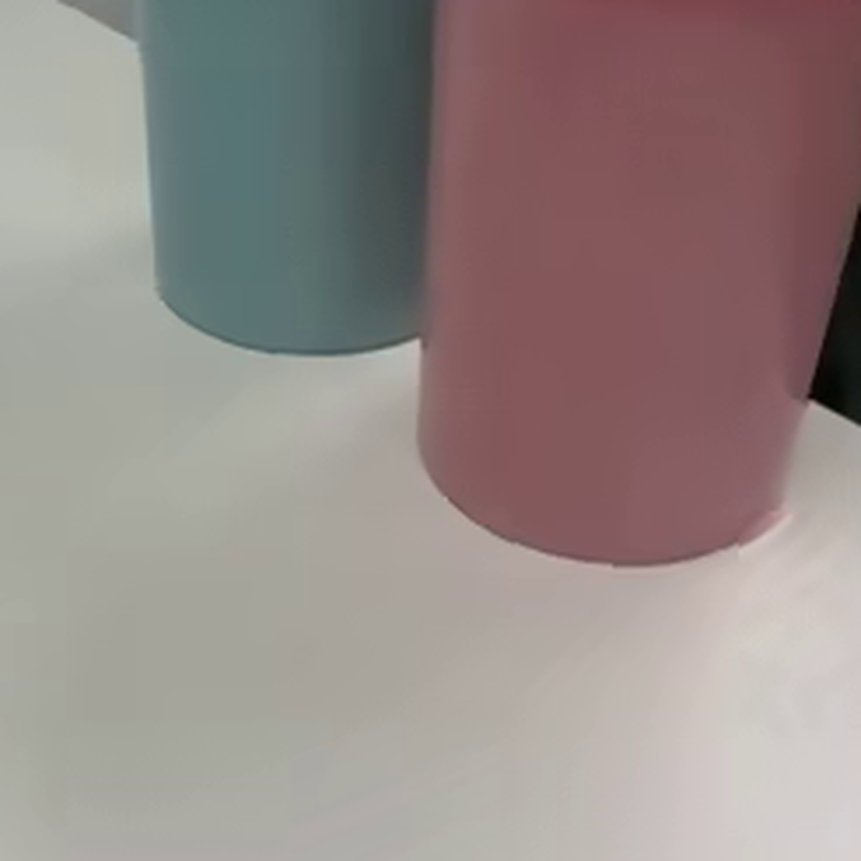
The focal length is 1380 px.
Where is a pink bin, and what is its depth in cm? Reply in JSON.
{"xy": [652, 134], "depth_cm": 40.8}
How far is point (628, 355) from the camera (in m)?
0.450
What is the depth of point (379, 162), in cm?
55.9
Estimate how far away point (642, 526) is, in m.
0.490
